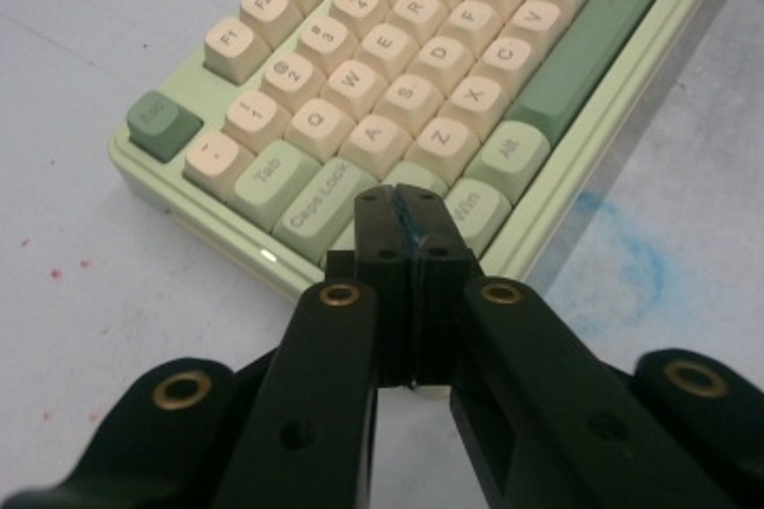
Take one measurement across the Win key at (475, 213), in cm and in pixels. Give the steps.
Actual size ≈ 1.6 cm
Endpoints: (449, 196), (497, 228)
Size in the image = √((497 − 449)² + (228 − 196)²) = 58 px
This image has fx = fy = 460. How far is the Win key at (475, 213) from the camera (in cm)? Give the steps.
Depth = focal length × actual size / size in the image = 460 × 1.6 / 58 = 12.7 cm
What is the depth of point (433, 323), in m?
0.087
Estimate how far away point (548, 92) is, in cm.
14.0
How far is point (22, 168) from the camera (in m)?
0.203
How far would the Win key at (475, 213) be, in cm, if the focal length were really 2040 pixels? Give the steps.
Depth = focal length × actual size / size in the image = 2040 × 1.6 / 58 = 56.3 cm
